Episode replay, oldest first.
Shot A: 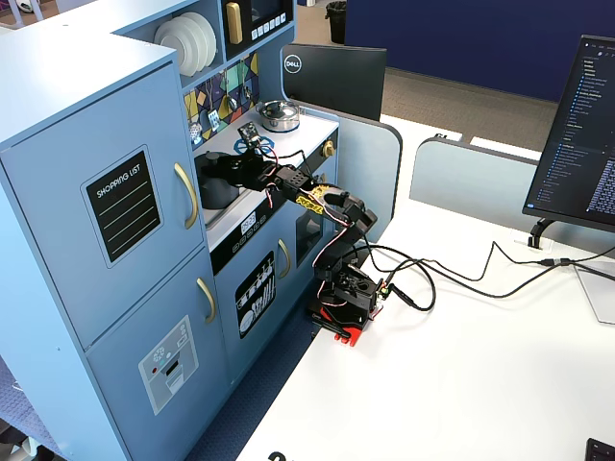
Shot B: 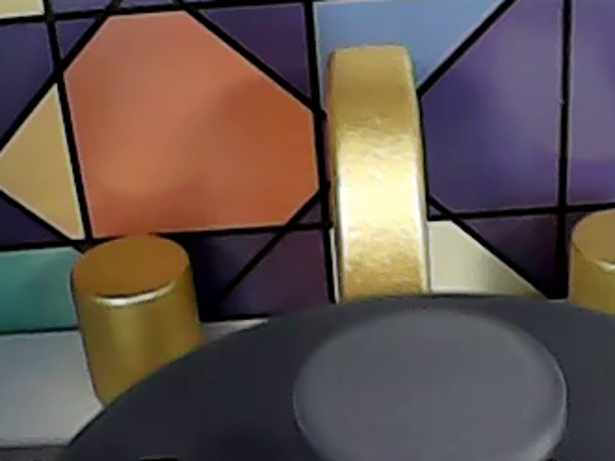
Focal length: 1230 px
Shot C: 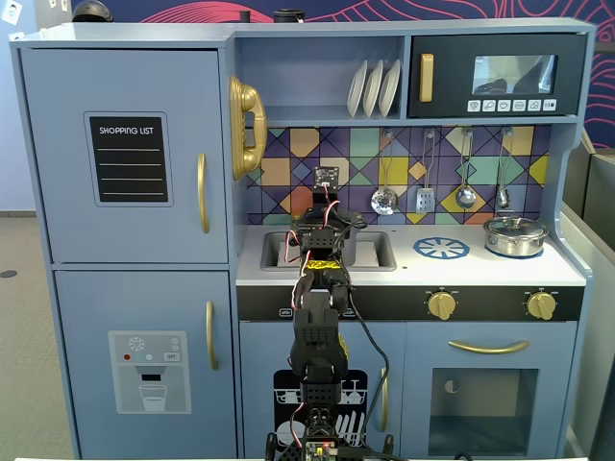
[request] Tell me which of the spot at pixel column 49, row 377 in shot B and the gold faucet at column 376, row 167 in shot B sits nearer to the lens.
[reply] gold faucet at column 376, row 167 in shot B
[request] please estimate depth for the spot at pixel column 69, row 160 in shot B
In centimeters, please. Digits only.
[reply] 28.6
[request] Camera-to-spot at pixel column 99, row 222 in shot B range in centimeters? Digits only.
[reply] 29.4
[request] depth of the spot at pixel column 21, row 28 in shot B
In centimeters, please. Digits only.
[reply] 26.9
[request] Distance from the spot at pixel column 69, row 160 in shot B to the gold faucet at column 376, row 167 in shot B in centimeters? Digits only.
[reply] 10.0
